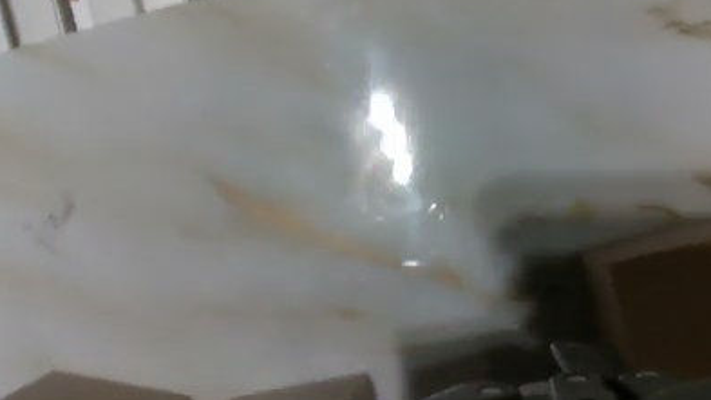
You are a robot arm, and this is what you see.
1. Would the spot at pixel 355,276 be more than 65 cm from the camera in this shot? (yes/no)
no
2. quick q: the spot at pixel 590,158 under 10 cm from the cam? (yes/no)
no
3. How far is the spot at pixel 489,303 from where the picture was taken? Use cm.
28.8 cm
